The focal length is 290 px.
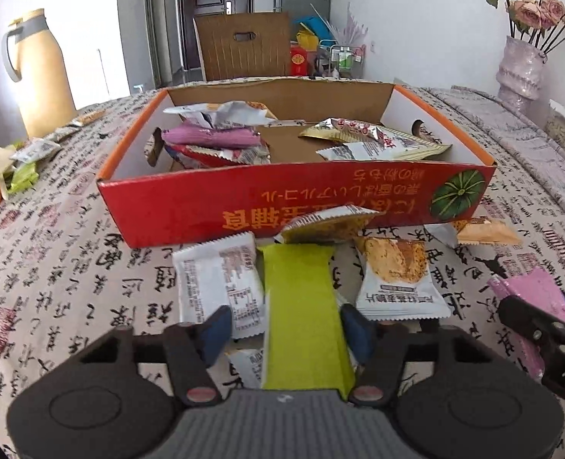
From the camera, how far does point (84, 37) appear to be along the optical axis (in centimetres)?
169.4

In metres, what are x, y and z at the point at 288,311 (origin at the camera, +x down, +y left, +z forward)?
(0.040, -0.003, 0.137)

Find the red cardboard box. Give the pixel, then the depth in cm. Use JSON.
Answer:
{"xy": [292, 199], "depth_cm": 19.8}

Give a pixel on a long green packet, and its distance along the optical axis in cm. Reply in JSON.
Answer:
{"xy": [301, 299], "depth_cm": 14.4}

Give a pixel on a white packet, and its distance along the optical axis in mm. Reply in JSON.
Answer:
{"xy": [219, 280], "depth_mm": 182}

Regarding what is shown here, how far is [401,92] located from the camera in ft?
1.114

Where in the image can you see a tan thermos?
[39, 73]

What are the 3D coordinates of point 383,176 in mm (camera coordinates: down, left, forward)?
(-38, -71, 192)

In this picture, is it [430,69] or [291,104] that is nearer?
[291,104]

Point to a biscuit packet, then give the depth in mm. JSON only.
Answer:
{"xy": [397, 280], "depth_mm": 185}

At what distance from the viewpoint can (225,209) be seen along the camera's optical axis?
0.198 meters

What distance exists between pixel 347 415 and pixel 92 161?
0.420 metres

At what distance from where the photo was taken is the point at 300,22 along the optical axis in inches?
85.18

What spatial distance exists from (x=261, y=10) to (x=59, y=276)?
187.06 inches

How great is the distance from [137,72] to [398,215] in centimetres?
310.2

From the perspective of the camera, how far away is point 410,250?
0.201 metres

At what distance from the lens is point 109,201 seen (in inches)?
6.97

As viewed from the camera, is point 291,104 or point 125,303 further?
point 291,104

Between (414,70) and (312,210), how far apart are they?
4.659ft

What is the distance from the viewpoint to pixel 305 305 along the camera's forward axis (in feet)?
0.459

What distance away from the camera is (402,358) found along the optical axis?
0.073m

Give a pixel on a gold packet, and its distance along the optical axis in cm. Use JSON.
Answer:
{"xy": [326, 226], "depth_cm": 17.5}

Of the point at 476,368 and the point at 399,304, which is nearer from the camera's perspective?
the point at 476,368
